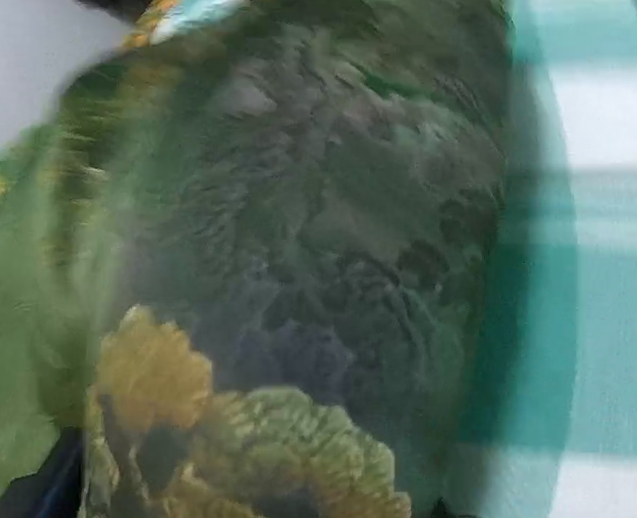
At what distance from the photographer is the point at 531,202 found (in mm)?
169

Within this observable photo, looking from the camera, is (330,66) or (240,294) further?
(330,66)

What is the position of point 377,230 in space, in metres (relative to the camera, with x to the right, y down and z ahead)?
(0.011, -0.006, 0.085)

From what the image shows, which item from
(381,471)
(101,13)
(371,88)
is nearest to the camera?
(381,471)

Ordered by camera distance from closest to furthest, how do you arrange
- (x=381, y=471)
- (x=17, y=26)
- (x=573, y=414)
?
(x=381, y=471) < (x=573, y=414) < (x=17, y=26)

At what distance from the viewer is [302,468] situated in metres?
0.067

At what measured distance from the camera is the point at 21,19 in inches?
61.25

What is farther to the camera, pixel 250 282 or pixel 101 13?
pixel 101 13

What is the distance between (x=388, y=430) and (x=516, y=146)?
16.1 cm

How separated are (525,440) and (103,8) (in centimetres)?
256.9

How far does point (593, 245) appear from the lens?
14.7 centimetres

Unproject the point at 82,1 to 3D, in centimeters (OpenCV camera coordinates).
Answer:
(-112.1, -140.2, 181.9)

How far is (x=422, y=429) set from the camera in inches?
3.02

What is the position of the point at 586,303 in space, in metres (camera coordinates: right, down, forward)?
(0.096, 0.012, 0.137)

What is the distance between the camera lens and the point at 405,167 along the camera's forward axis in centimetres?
9.3

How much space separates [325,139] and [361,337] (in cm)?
4.1

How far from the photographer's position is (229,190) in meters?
0.086

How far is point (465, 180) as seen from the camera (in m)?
0.100

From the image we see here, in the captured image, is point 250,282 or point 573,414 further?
point 573,414

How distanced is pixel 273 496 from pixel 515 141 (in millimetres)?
184

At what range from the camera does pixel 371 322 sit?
3.08 inches

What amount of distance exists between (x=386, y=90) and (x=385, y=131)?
13mm

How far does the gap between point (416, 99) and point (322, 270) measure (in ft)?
0.170
